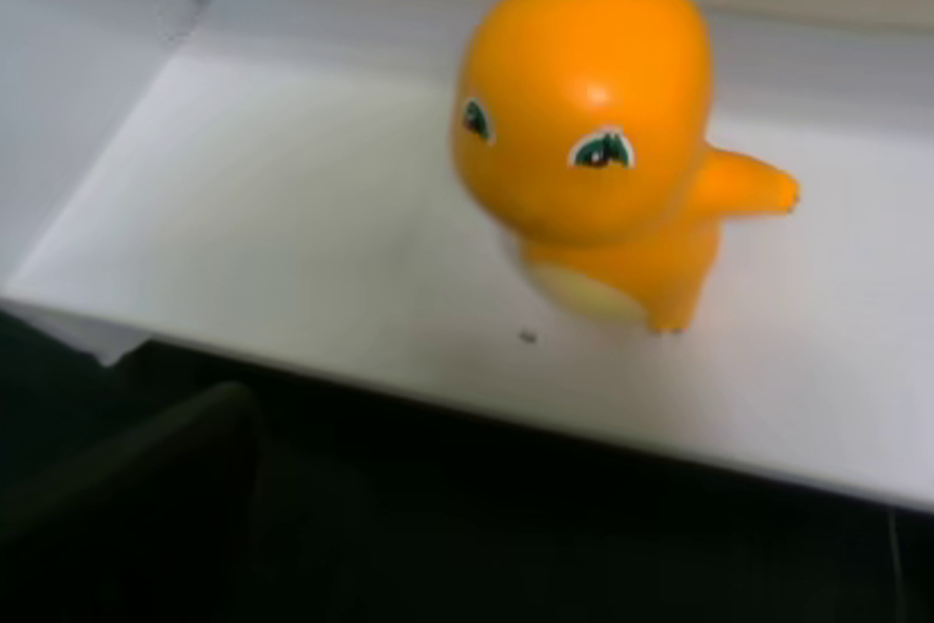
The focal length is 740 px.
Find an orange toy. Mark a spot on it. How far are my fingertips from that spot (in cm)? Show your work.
Where the fingertips would meet: pixel (573, 488), depth ≈ 9.6 cm
Orange toy: pixel (590, 166), depth ≈ 15.5 cm
Ahead = object depth - fingertip depth = 15.5 - 9.6 = 5.9 cm
Right of the fingertips ≈ 0.4 cm
Down from the fingertips ≈ -4.6 cm
Distance = √(ahead² + right² + down²) = √(5.9² + 0.4² + (-4.6)²) = 7.5 cm
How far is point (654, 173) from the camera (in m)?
0.163
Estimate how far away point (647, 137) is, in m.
0.157
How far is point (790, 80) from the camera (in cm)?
30.2
